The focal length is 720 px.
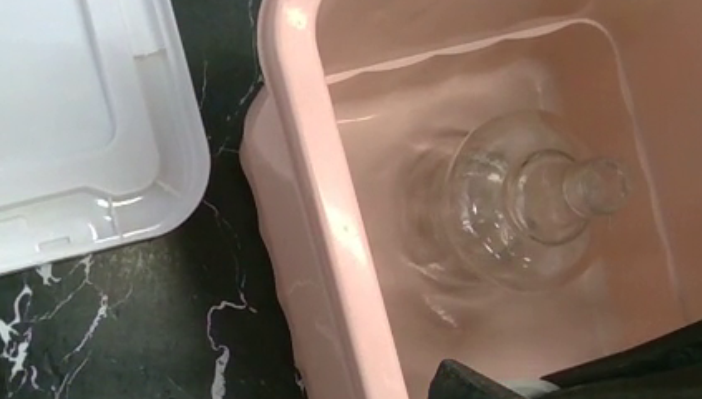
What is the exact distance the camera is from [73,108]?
0.30 meters

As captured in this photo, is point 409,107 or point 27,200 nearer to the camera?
point 27,200

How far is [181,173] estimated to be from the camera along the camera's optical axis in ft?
1.00

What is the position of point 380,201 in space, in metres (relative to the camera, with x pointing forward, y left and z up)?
(0.346, -0.013, -0.002)

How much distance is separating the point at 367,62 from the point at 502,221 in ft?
0.28

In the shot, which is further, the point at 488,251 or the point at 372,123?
the point at 372,123

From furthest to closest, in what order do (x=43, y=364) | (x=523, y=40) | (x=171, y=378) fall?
(x=523, y=40) → (x=171, y=378) → (x=43, y=364)

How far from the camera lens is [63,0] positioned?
0.991 feet

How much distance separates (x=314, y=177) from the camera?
18.5cm

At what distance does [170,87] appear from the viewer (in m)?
0.31

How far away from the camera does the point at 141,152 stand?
11.91 inches

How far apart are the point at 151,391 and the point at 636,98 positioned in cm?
25.1

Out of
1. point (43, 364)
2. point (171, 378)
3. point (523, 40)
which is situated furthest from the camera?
point (523, 40)

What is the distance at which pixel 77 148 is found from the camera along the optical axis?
11.62 inches

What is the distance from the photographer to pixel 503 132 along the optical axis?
1.042 ft

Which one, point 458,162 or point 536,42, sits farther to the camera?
point 536,42

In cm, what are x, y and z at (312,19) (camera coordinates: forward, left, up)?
(19.1, 1.1, 4.6)

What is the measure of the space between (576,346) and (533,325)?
2.7cm

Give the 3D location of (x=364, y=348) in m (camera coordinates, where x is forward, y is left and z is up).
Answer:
(0.184, -0.003, -0.038)

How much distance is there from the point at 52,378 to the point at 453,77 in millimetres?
232

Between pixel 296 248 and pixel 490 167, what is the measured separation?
8.9 centimetres

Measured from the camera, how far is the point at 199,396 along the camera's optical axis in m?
0.31

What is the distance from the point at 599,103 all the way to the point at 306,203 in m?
0.22
